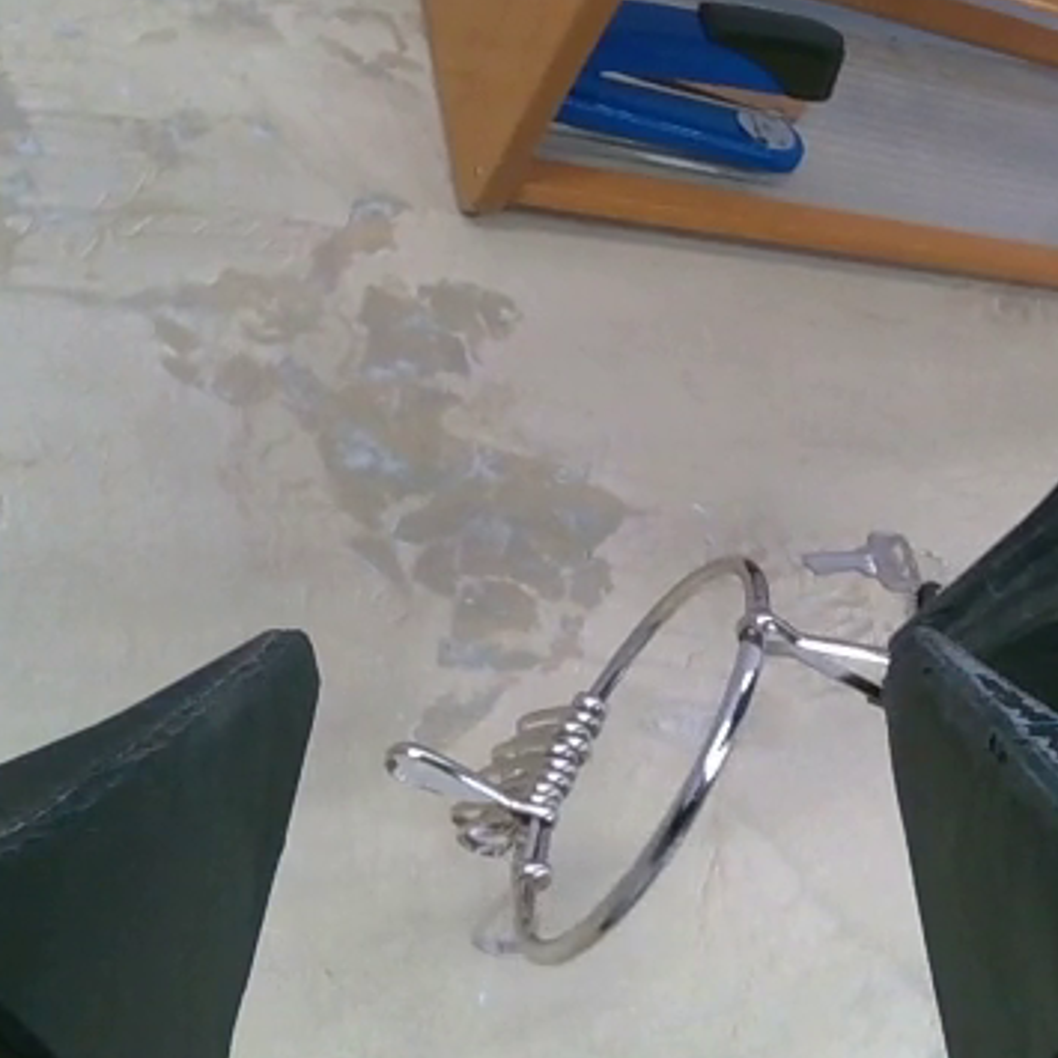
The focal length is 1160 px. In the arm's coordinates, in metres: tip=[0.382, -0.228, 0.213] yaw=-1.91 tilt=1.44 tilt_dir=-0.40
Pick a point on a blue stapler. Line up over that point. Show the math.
Blue stapler: pixel (630, 96)
Going straight down, the gripper lands at: (286, 947)
Offset right in the image ≈ 0.074 m
Offset up in the image ≈ 0.328 m
Image right, in the arm's axes = (cos(yaw), sin(yaw)) = (cos(-1.91), sin(-1.91)) = (-0.333, -0.943)
Image up, in the arm's axes = (-sin(yaw), cos(yaw)) = (0.943, -0.333)
Move = offset right × image right + offset up × image up = 0.074 × (-0.333, -0.943) + 0.328 × (0.943, -0.333) = (0.285, -0.179) m
New position = tip + move = (0.382, -0.228) + (0.285, -0.179) = (0.667, -0.407) m
Length of the move = √(0.285² + (-0.179)²) = 0.337 m
Already lined up (within 0.02 m)? 0.337 ≥ 0.02, so no
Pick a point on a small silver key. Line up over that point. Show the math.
Small silver key: pixel (889, 558)
Going straight down, the gripper lands at: (286, 947)
Offset right in the image ≈ 0.204 m
Offset up in the image ≈ 0.161 m
Image right, in the arm's axes = (cos(yaw), sin(yaw)) = (cos(-1.91), sin(-1.91)) = (-0.333, -0.943)
Image up, in the arm's axes = (-sin(yaw), cos(yaw)) = (0.943, -0.333)
Move = offset right × image right + offset up × image up = 0.204 × (-0.333, -0.943) + 0.161 × (0.943, -0.333) = (0.084, -0.246) m
New position = tip + move = (0.382, -0.228) + (0.084, -0.246) = (0.466, -0.474) m
Length of the move = √(0.084² + (-0.246)²) = 0.260 m
Already lined up (within 0.02 m)? 0.260 ≥ 0.02, so no
